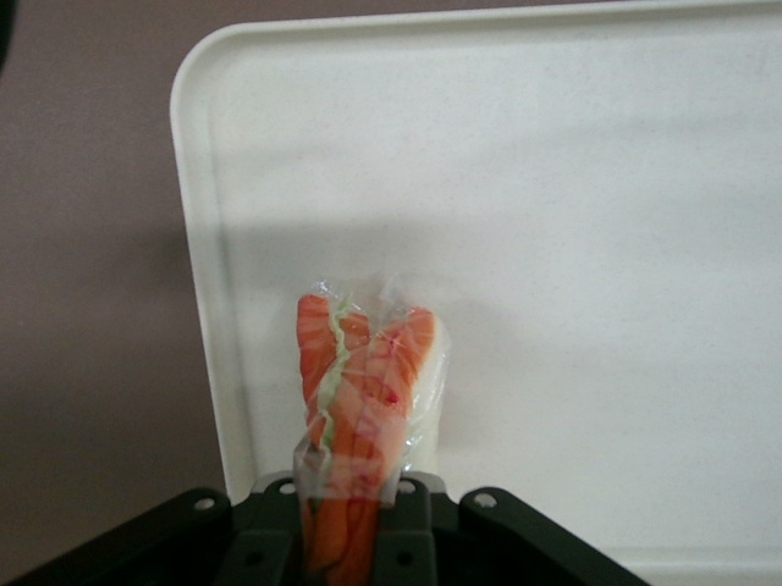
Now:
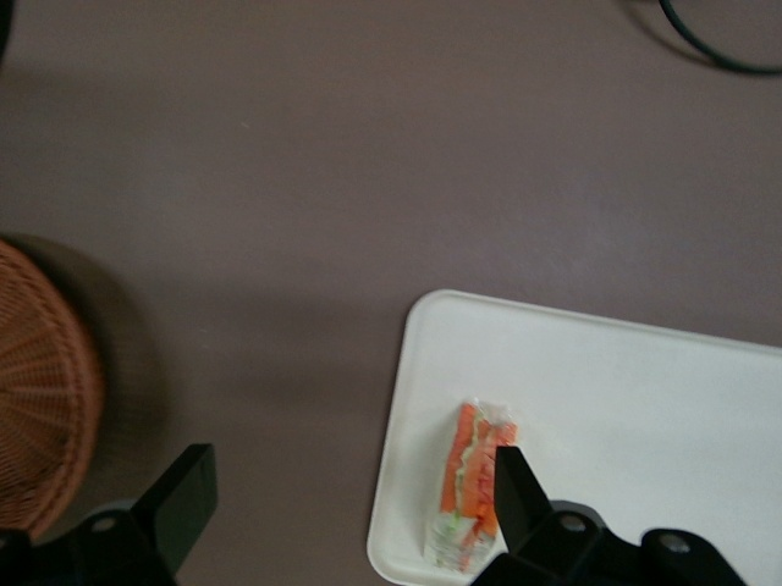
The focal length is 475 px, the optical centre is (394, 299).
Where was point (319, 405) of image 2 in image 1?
[86, 333]
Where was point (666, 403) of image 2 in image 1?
[741, 179]
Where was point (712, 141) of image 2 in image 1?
out of view
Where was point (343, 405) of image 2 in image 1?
[127, 324]
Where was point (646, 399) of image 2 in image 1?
[699, 181]
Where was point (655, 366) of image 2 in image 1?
[710, 105]
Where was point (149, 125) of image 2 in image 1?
out of view
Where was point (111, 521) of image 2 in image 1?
on the gripper
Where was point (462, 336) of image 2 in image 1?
[298, 135]
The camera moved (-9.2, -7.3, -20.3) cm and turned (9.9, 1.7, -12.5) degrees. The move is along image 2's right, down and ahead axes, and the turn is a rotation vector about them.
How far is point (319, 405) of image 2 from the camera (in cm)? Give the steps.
Same point in image 1: (86, 333)
Lens distortion: small
With the camera's turn undone = (86, 333) rotated by (-9.9, -1.7, 12.5) degrees = (52, 346)
Shift in x = 52 - 319 = -267 px
Pixels from centre = 52 - 394 = -342 px
Depth = (focal length · move right - pixels from centre · move ahead) / shift = (475 · (-9.2) - (-342) · (-20.3)) / (-267) = (-4370 - 6942.6) / (-267) = -11312.6 / (-267) = 42.4 cm
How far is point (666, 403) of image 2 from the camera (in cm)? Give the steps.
Same point in image 1: (741, 179)
Lens distortion: small
With the camera's turn undone = (741, 179) rotated by (-9.9, -1.7, 12.5) degrees = (723, 337)
Shift in y = 337 - 403 = -66 px
Pixels from centre = 337 - 299 = 38 px
Depth = (focal length · move down - pixels from centre · move ahead) / shift = (475 · (-7.3) - 38 · (-20.3)) / (-66) = (-3467.5 - (-771.4)) / (-66) = -2696.1 / (-66) = 40.9 cm
